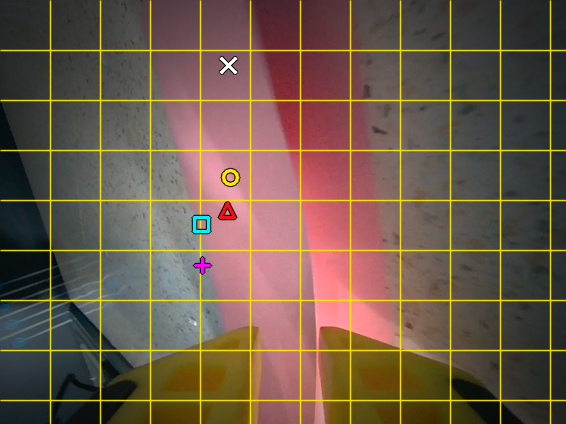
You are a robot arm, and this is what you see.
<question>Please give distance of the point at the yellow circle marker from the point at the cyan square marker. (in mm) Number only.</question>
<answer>40</answer>
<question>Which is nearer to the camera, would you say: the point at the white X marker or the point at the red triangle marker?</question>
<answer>point at the white X marker</answer>
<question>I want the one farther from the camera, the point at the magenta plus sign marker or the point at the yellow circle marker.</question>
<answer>point at the magenta plus sign marker</answer>
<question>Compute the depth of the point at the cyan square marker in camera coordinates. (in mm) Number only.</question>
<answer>169</answer>
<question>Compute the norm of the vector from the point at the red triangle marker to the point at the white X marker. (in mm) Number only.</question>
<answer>58</answer>
